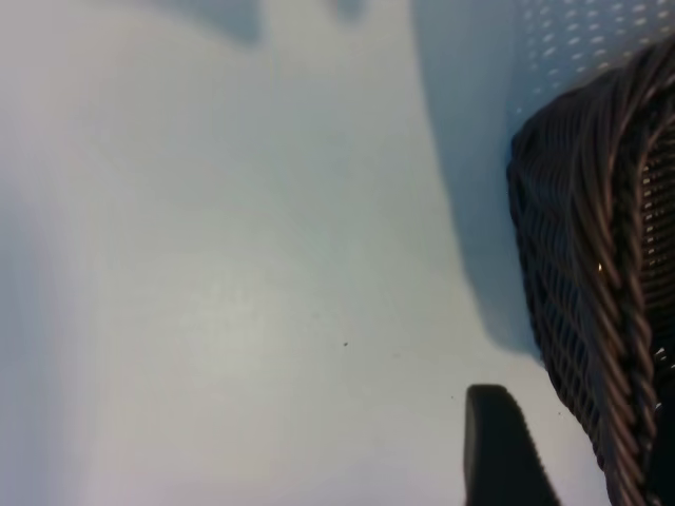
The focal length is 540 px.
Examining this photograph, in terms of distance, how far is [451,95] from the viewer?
0.714 feet

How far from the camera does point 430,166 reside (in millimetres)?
223

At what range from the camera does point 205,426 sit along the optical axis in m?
0.233

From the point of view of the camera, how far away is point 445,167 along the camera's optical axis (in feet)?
0.735

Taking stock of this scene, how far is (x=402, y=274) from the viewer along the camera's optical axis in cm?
23.2

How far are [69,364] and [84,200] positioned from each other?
6.7cm

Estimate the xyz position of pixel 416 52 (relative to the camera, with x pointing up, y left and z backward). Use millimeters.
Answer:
(72, -28, -211)

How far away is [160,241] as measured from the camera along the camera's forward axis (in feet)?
0.696

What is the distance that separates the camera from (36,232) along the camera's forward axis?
207mm

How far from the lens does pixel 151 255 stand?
21.3cm

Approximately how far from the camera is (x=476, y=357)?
24.6 cm

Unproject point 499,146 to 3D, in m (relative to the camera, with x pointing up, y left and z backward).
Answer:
(0.038, -0.064, -0.225)

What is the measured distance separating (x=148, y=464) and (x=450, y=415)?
0.134 m

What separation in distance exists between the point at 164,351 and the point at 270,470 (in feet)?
0.238

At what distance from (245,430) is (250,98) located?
0.455ft

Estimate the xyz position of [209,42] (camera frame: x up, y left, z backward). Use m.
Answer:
(0.071, 0.049, -0.199)

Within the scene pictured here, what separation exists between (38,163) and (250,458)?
0.483 feet

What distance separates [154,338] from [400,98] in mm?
137
